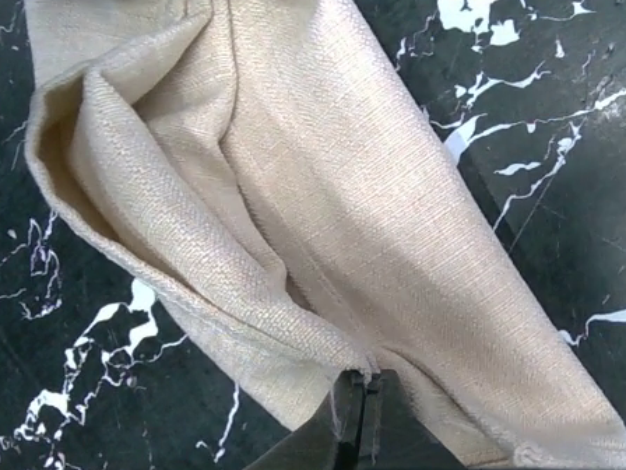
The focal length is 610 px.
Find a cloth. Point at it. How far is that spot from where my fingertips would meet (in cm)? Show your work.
Where the fingertips would meet: at (367, 381), depth ≈ 14.9 cm
Cloth: at (239, 160), depth ≈ 18.0 cm
Forward = object depth - fingertip depth = 18.0 - 14.9 = 3.1 cm
Right of the fingertips ≈ -4.0 cm
Down from the fingertips ≈ -6.2 cm
Total distance = √(forward² + right² + down²) = √(3.1² + (-4.0)² + (-6.2)²) = 8.0 cm
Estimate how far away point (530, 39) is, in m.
0.161
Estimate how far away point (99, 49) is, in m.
0.178
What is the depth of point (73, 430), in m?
0.238
